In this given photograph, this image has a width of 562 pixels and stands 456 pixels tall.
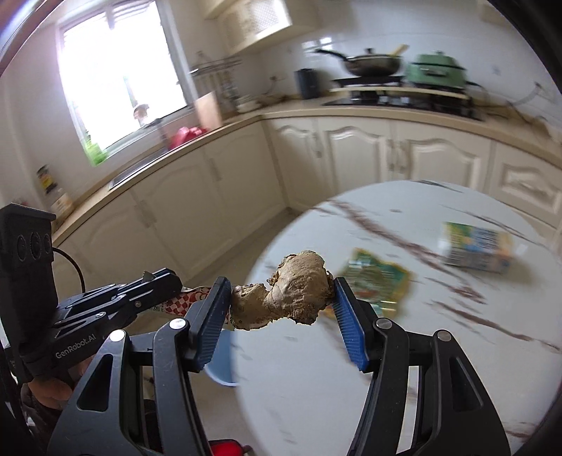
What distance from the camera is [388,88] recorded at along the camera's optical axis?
69.6cm

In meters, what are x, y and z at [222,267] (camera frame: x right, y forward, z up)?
(-0.385, 1.452, -0.280)

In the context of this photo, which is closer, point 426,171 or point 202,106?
point 426,171

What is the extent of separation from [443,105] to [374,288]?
94.5cm

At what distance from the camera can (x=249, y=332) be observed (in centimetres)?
25.1

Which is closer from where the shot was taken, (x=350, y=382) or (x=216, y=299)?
(x=216, y=299)

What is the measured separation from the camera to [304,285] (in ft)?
0.342

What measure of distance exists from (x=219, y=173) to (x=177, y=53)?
3.970ft

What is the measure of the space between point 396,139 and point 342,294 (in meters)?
0.858

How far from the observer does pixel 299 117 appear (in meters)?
1.051

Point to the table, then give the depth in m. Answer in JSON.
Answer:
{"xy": [433, 298], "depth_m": 0.211}

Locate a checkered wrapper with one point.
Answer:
(186, 302)

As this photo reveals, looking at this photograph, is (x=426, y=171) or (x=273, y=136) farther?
(x=273, y=136)

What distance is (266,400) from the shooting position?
17.7cm

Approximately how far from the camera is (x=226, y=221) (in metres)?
1.363

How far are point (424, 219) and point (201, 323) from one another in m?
0.380

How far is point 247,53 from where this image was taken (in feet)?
4.834

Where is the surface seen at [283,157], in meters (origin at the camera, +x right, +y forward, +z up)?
(0.035, 1.355, 0.446)

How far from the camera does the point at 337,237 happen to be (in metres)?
0.344
